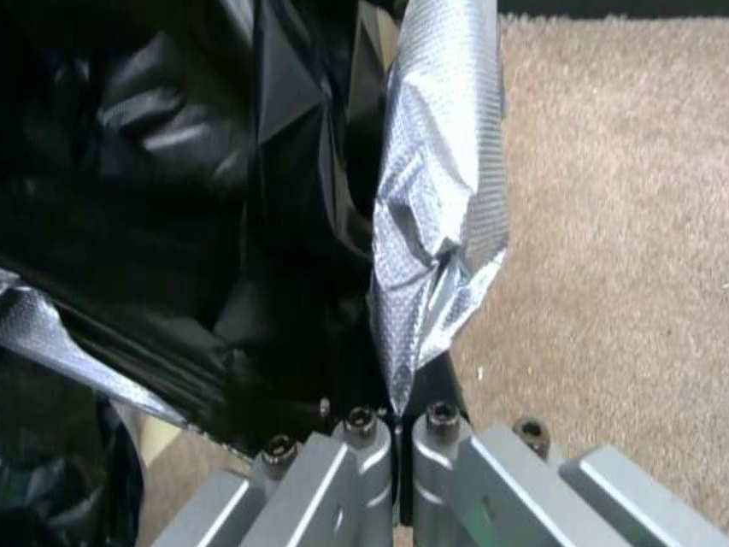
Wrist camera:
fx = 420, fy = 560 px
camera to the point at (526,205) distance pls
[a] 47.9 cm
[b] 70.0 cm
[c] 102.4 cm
[a] 47.9 cm
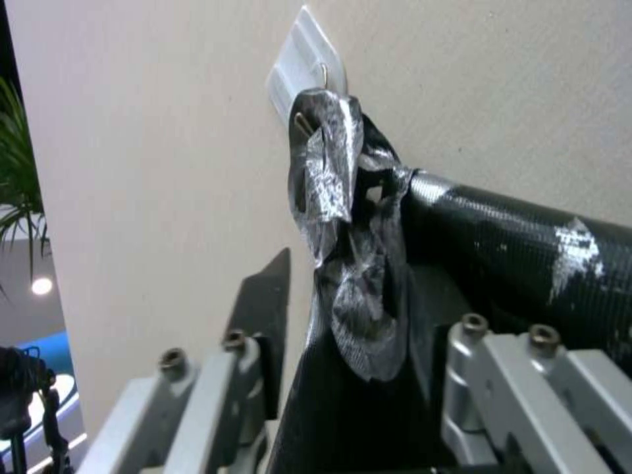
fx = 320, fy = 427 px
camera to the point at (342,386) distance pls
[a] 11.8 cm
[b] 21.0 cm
[a] 11.8 cm
